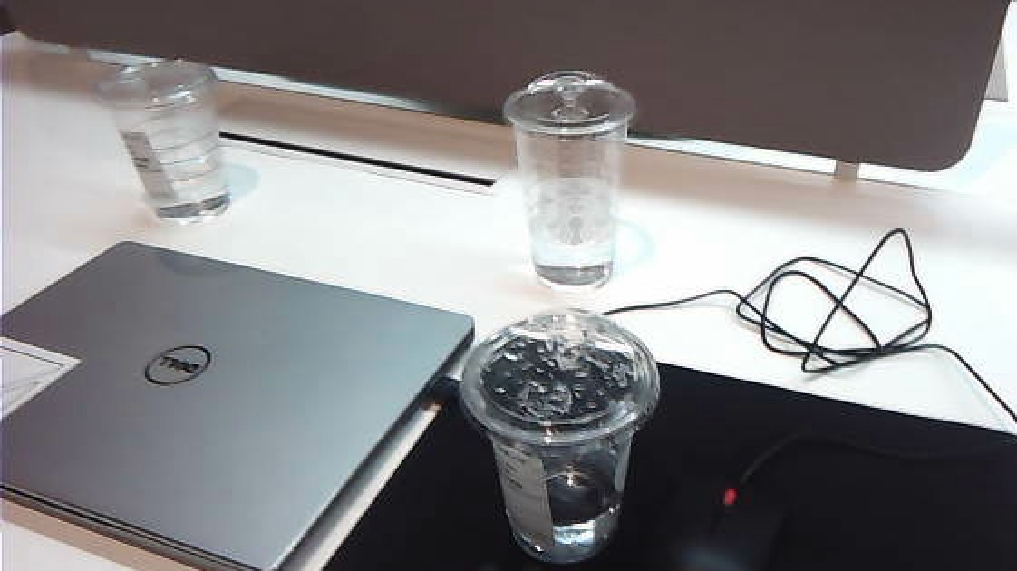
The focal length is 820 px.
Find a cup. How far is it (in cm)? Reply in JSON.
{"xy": [562, 387], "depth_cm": 38.8}
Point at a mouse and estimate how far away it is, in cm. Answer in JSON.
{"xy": [711, 548], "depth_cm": 40.7}
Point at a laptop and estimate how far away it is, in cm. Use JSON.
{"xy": [194, 403], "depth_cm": 51.7}
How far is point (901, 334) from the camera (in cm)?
59.9
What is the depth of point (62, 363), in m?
0.552
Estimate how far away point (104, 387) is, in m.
0.532
